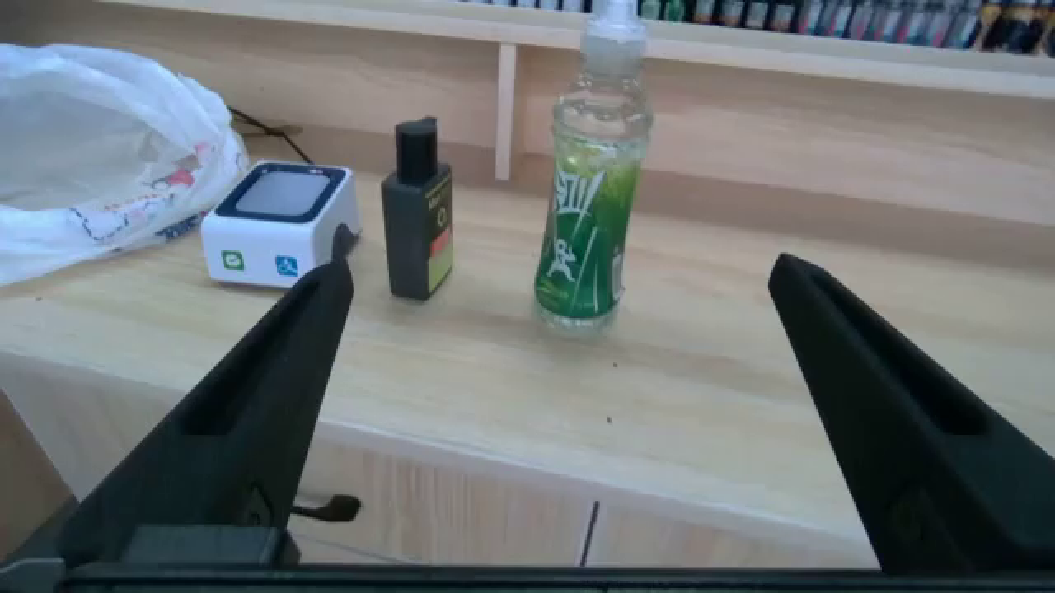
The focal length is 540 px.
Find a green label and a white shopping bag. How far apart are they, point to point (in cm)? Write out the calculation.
Green label: at (589, 188), depth: about 35.2 cm
White shopping bag: at (99, 149), depth: about 63.4 cm
Offset across the image: about 55.9 cm
Depth offset = 63.4 - 35.2 = 28.2 cm
Distance = sqrt(offset across the image^2 + depth offset^2) = sqrt(55.9^2 + 28.2^2) = 62.6 cm
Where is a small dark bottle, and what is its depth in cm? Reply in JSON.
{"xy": [417, 214], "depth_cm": 40.9}
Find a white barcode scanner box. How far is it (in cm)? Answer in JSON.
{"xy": [282, 223], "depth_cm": 43.3}
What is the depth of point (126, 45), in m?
0.788
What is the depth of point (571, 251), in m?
0.387
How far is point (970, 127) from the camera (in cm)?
60.5
